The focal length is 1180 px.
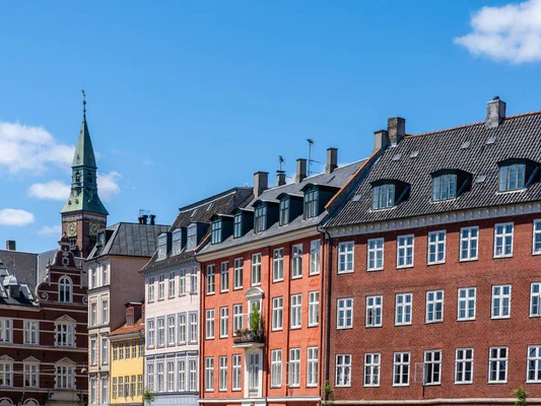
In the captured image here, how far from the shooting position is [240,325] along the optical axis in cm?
6876

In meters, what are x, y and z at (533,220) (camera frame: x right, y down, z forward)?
(11.26, 0.76, 50.55)

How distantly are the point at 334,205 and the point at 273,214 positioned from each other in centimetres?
684

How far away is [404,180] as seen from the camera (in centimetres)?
5890

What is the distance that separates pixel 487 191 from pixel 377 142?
11737 millimetres

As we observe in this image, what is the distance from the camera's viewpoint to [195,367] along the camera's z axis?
73907 millimetres

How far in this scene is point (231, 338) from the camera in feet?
227

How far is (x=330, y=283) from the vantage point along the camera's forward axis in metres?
60.3

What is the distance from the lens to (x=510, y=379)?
166 feet

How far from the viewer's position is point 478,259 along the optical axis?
52879 mm

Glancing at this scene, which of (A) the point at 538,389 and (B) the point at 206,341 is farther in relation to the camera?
(B) the point at 206,341

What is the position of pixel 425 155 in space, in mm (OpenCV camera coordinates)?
(7827, -2379, 59513)

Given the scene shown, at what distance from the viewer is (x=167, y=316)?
78170mm

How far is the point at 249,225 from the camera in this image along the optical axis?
69947 millimetres

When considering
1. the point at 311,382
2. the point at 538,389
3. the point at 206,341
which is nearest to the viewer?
the point at 538,389

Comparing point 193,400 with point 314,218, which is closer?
point 314,218

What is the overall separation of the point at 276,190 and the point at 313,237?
37.1ft

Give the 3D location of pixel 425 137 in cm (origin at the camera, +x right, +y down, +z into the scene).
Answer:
(803, -339, 6107)

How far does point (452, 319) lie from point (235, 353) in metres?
18.3

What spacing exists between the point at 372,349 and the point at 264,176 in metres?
20.1

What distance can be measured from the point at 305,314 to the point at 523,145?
1520cm

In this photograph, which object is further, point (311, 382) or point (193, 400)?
point (193, 400)

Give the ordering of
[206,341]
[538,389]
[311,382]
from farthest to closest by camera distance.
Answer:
[206,341] → [311,382] → [538,389]
